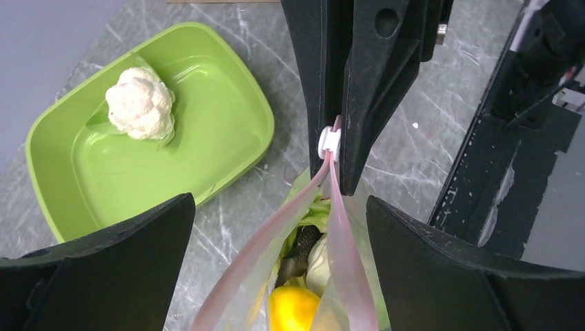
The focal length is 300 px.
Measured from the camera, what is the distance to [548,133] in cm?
43.2

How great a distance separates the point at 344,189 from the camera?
5.67 inches

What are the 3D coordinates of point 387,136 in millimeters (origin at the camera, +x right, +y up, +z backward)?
(150, 49, -468)

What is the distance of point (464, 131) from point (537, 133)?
99 millimetres

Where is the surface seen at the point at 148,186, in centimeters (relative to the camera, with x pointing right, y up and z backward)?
(-24.0, -3.2, -49.8)

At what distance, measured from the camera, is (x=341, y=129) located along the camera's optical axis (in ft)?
0.43

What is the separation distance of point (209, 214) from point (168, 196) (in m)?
0.08

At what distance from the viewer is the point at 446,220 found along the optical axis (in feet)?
1.39

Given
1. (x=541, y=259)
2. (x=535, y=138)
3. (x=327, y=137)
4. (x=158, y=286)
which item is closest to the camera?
(x=158, y=286)

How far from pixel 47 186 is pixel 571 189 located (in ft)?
2.51

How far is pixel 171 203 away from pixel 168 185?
1.309 ft

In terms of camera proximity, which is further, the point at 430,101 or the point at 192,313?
the point at 430,101

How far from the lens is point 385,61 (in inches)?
4.33

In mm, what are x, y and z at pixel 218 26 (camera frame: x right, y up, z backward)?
(-140, 269, -565)

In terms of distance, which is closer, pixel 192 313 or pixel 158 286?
pixel 158 286

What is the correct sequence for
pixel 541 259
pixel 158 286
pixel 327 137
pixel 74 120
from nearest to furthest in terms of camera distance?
pixel 158 286
pixel 327 137
pixel 541 259
pixel 74 120

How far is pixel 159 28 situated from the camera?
58.3 centimetres

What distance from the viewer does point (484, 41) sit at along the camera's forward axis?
1.594ft

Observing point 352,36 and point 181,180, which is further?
point 181,180

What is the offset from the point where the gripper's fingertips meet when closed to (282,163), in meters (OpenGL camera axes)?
(-0.009, 0.023, -0.331)

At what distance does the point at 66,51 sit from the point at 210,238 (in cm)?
46.1

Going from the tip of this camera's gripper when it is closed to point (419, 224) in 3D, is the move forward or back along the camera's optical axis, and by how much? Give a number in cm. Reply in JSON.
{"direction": "back", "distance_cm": 4.3}

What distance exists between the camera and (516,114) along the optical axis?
0.44 m

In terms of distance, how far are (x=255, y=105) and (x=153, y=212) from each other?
38.6cm

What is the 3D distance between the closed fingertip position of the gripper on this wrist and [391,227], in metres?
0.06

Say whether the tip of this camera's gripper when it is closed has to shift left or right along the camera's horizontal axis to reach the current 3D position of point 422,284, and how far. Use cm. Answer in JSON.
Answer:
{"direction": "right", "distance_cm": 4.3}

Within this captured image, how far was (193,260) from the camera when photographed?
0.46m
